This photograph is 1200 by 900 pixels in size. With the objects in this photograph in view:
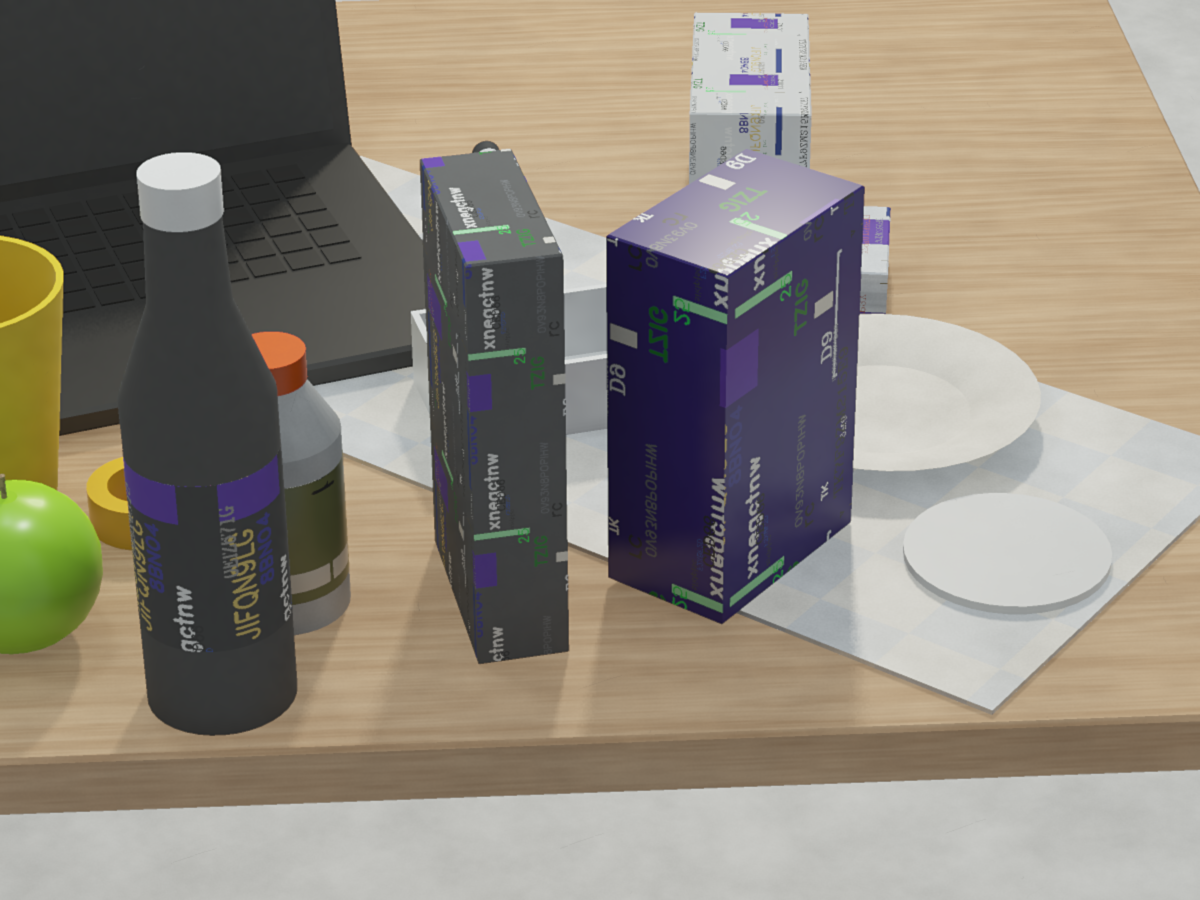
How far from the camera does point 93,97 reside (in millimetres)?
1600

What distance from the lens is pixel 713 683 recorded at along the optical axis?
1.262 m

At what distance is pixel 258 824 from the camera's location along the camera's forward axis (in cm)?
215.8

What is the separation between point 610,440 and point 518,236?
0.401 feet

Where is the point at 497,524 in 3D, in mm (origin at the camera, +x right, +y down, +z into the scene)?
(-40, 29, 1241)

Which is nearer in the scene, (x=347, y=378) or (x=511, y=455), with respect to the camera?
(x=511, y=455)

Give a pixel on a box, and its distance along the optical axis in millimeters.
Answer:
(732, 381), 1236 millimeters

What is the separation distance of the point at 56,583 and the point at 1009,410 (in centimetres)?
43.9

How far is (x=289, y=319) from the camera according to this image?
1492 millimetres

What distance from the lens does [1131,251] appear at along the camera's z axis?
157.6 centimetres

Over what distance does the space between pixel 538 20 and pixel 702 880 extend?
613 millimetres

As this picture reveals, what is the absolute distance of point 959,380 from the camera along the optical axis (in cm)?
145.1

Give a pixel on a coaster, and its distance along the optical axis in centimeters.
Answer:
[1007,553], 133.0 centimeters

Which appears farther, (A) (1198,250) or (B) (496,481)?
(A) (1198,250)

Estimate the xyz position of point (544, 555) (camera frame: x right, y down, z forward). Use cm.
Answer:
(-2.2, 4.2, 125.4)

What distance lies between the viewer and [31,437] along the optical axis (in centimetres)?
132.4

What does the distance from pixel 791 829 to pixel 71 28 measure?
0.836m

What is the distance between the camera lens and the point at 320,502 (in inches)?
49.91

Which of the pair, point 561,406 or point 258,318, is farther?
point 258,318
